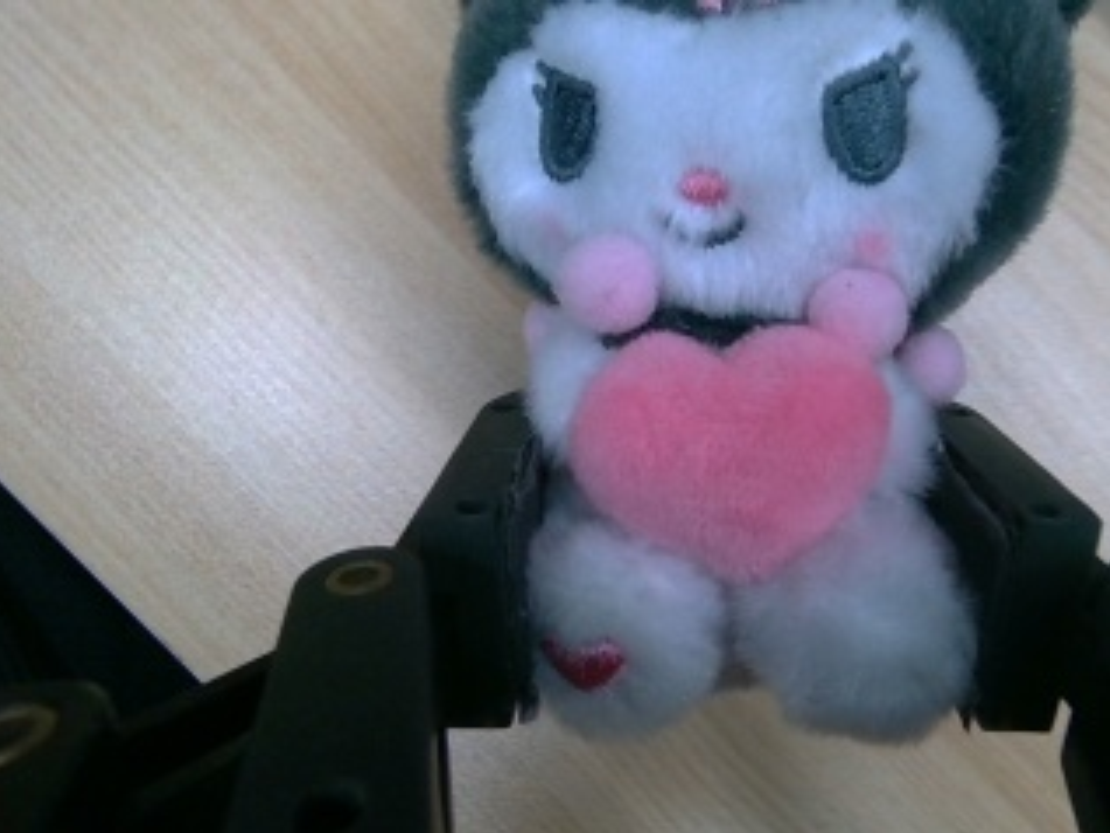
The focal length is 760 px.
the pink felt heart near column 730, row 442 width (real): 1.0 in
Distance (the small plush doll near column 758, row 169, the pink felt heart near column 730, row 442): 1.0 in
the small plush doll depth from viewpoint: 2.7 in
